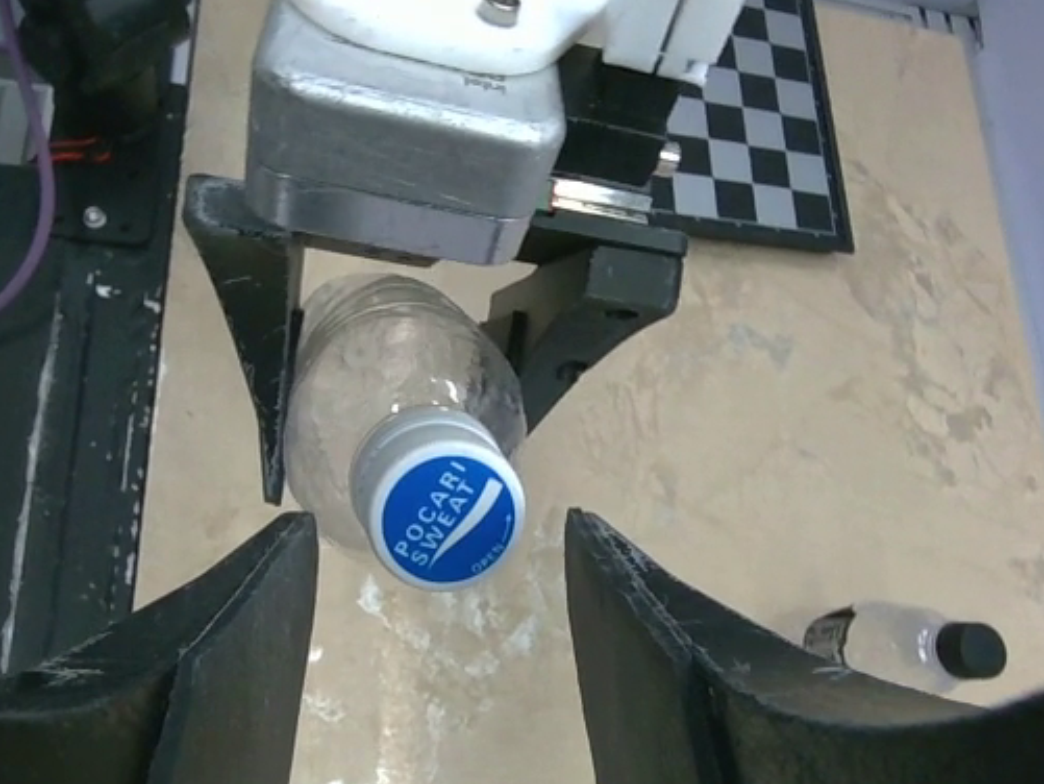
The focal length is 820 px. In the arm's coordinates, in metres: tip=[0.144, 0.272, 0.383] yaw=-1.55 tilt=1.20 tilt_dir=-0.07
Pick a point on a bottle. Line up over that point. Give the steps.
Bottle: at (438, 482)
Where the gripper would land: (440, 526)
Error right in the picture: about -0.002 m
Error up in the picture: about 0.006 m
Picture right, in the arm's axes = (cos(yaw), sin(yaw)) = (cos(-1.55), sin(-1.55)) = (0.021, -1.000)
Picture up, in the arm's axes = (-sin(yaw), cos(yaw)) = (1.000, 0.021)
Move = error right * picture right + error up * picture up = -0.002 * (0.021, -1.000) + 0.006 * (1.000, 0.021) = (0.006, 0.002) m
Target = tip + move = (0.144, 0.272) + (0.006, 0.002) = (0.150, 0.274) m
Distance to move = sqrt(0.006^2 + 0.002^2) = 0.006 m
Lined up already (within 0.02 m)? 0.006 < 0.02, so yes
